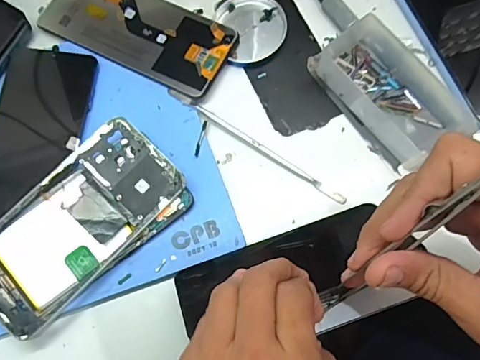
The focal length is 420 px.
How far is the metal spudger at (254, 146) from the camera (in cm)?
34.5
